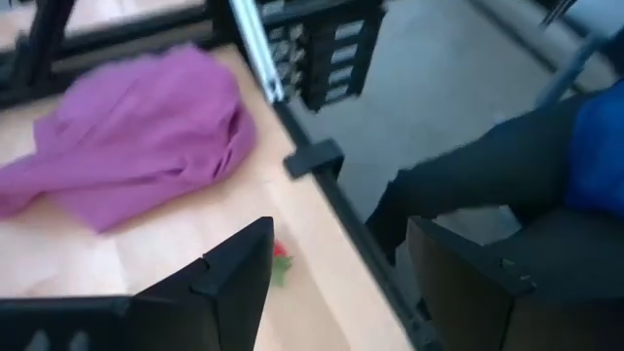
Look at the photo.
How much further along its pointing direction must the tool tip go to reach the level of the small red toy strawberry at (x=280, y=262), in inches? ~5.2 inches
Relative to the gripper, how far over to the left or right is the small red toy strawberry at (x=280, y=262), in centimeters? left: 4.0 centimeters
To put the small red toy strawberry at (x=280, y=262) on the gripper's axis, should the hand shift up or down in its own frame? down
